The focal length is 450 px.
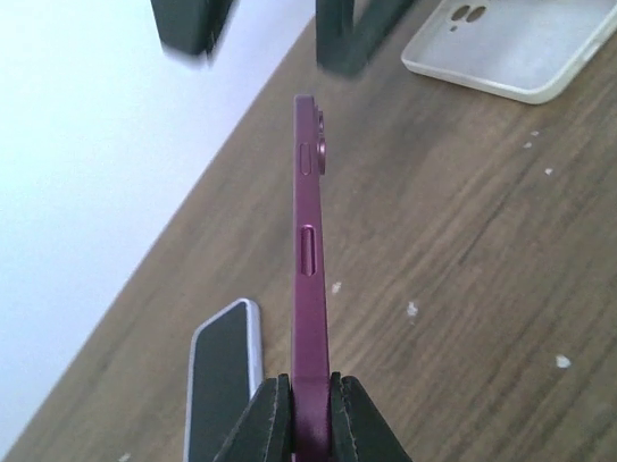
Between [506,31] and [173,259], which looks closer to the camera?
[506,31]

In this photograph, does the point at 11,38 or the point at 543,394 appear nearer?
the point at 543,394

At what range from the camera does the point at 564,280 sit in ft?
0.69

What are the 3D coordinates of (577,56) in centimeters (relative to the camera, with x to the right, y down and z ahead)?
(15.3, -10.0, 25.3)

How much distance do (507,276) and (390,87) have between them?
0.701 feet

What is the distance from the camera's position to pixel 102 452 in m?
0.42

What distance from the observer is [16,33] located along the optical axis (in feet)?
1.44

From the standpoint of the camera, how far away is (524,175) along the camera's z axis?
0.834ft

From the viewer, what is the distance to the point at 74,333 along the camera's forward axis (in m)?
0.58

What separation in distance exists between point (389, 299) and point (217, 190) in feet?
1.01

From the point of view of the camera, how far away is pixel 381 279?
0.951ft

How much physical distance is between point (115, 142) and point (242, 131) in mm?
149

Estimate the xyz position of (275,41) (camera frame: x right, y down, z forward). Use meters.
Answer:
(-0.042, -0.240, 0.566)

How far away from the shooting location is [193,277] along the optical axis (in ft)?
1.52

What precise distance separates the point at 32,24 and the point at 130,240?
0.26 metres

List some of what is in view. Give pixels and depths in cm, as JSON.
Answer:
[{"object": "side buttons", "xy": [307, 250], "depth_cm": 10.3}, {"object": "white case", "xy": [515, 40], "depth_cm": 30.4}, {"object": "magenta phone", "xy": [309, 307], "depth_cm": 9.4}, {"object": "table", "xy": [509, 250], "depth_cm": 23.8}]

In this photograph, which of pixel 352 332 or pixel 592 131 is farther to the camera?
pixel 352 332

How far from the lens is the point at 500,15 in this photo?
32.7 cm
